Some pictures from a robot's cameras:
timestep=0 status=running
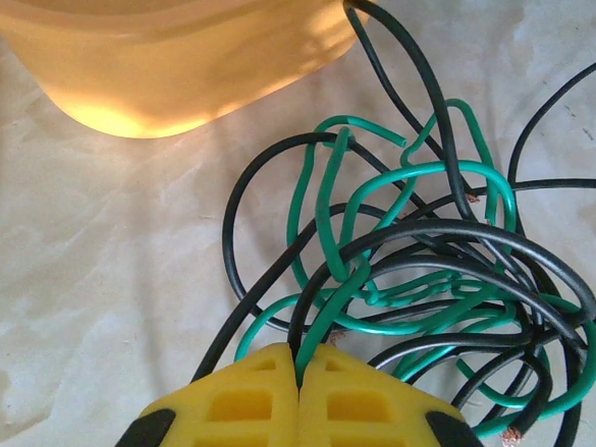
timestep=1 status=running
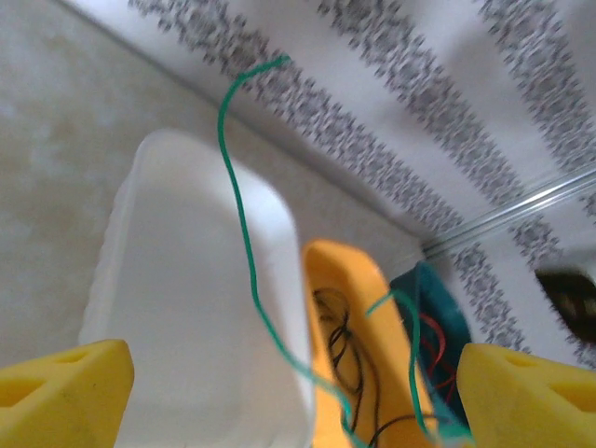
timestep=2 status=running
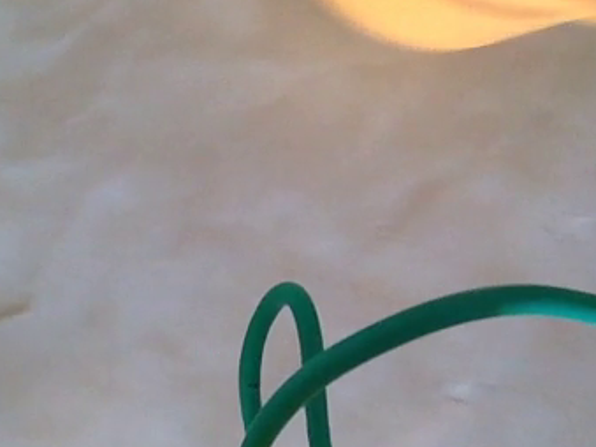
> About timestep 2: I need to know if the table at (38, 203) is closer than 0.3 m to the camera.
yes
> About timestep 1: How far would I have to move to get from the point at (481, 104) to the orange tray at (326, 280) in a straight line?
~0.366 m
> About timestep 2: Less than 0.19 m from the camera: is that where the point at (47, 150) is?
yes
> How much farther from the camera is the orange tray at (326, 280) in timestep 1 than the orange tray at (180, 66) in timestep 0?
0.338 m
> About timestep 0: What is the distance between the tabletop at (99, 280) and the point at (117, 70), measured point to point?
~0.068 m
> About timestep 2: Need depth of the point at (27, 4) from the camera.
~0.138 m
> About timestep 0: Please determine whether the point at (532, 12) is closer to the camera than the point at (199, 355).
no
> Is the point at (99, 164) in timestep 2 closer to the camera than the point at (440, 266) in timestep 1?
yes
